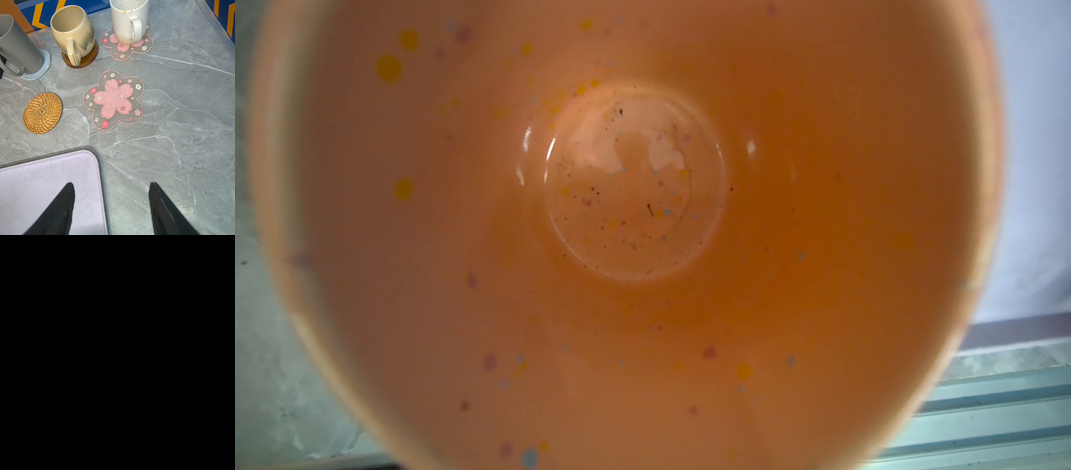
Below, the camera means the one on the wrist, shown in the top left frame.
<question>How big is the sideways gap from the hand to the brown disc located at [90, 60], and which way? [cm] Reply in plain English.</question>
<answer>Roughly 6.3 cm to the left for the brown disc located at [90, 60].</answer>
<question>Would moving the gripper 60 cm in its pointing direction leave it still before the brown disc located at [90, 60]?</question>
<answer>no</answer>
<question>Align with the grey cup located at [13, 42]: left or right? Tell me briefly.</question>
<answer>The answer is left.</answer>
<question>Please state the horizontal and vertical adjustment that aligns the gripper's axis with the beige cup located at [73, 30]. [cm] Reply in plain English.</question>
<answer>8.8 cm to the left and 11.2 cm up in the end effector's frame.</answer>
<question>What two moves in the plane perpendicular to the gripper's axis would put the TCP in line with the speckled white cup located at [128, 18]? [cm] Tell me briefly.</question>
<answer>Correction is 3.4 cm to the right and 13.5 cm up.</answer>
<question>The pale-blue coaster located at [46, 63] closer than 80 cm to the fingertips?</question>
<answer>yes</answer>
